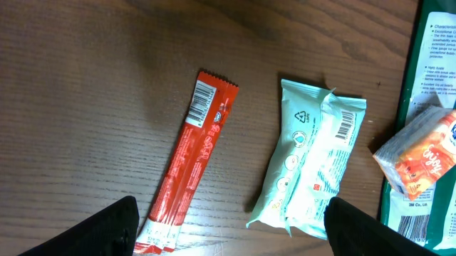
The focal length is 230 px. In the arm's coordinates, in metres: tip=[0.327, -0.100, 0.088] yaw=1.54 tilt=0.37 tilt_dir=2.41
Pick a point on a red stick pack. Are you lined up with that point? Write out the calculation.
Red stick pack: pixel (216, 92)
Spot straight below the gripper: (200, 151)
Offset right in the picture: about 0.013 m
Offset up in the picture: about 0.045 m
Picture right, in the arm's axes = (cos(yaw), sin(yaw)) = (cos(1.54), sin(1.54)) = (0.031, 1.000)
Picture up, in the arm's axes = (-sin(yaw), cos(yaw)) = (-1.000, 0.031)
Move = offset right * picture right + offset up * picture up = 0.013 * (0.031, 1.000) + 0.045 * (-1.000, 0.031) = (-0.045, 0.014) m
New position = tip + move = (0.327, -0.100) + (-0.045, 0.014) = (0.282, -0.086) m
Length of the move = sqrt((-0.045)^2 + 0.014^2) = 0.047 m
Lined up (within 0.02 m)? 0.047 >= 0.02, so no
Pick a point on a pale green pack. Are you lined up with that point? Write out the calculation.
Pale green pack: pixel (322, 116)
Spot straight below the gripper: (200, 151)
Offset right in the picture: about 0.093 m
Offset up in the picture: about 0.028 m
Picture right, in the arm's axes = (cos(yaw), sin(yaw)) = (cos(1.54), sin(1.54)) = (0.031, 1.000)
Picture up, in the arm's axes = (-sin(yaw), cos(yaw)) = (-1.000, 0.031)
Move = offset right * picture right + offset up * picture up = 0.093 * (0.031, 1.000) + 0.028 * (-1.000, 0.031) = (-0.025, 0.094) m
New position = tip + move = (0.327, -0.100) + (-0.025, 0.094) = (0.302, -0.006) m
Length of the move = sqrt((-0.025)^2 + 0.094^2) = 0.097 m
Lined up (within 0.02 m)? 0.097 >= 0.02, so no
